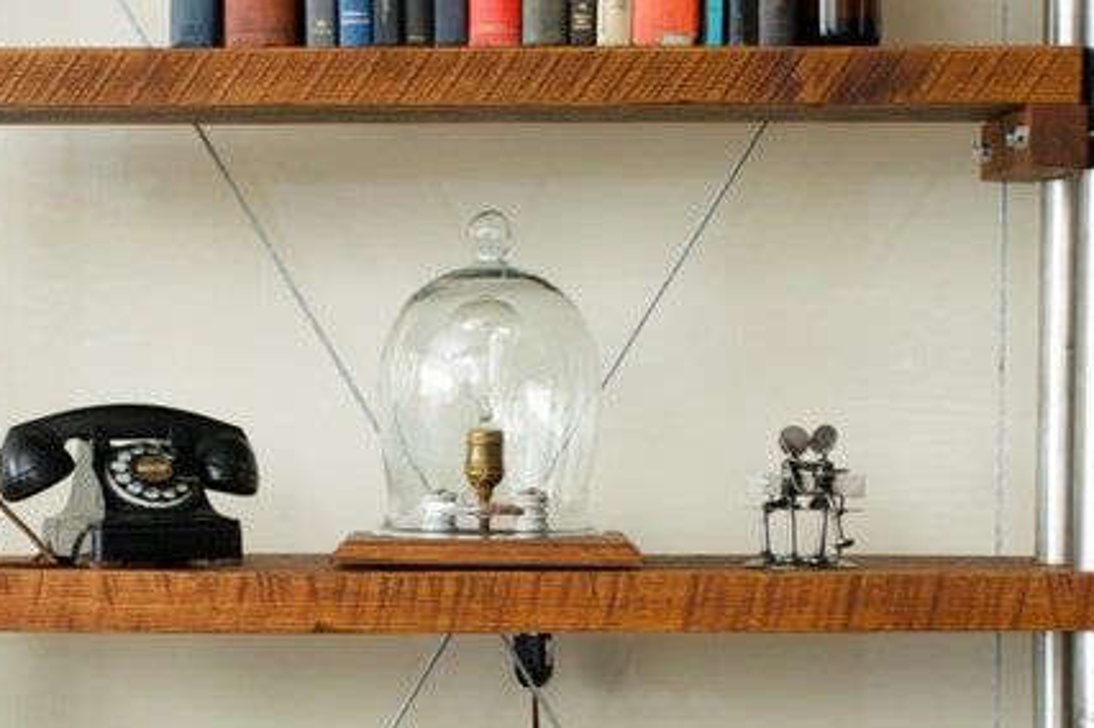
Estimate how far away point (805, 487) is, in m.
2.23
